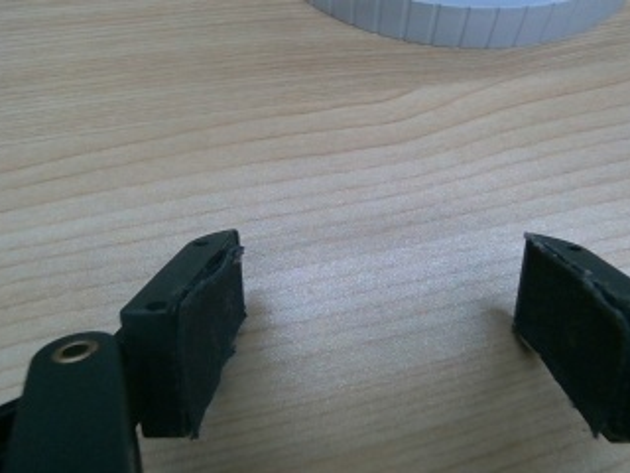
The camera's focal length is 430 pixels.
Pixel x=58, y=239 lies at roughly 12 cm from the camera.
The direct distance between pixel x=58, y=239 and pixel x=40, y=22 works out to 10 cm.
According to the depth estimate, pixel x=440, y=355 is 10 cm from the camera.
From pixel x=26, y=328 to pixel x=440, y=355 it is 10 cm.
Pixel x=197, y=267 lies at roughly 8 cm from the camera.
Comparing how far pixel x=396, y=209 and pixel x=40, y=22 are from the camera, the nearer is pixel x=396, y=209.
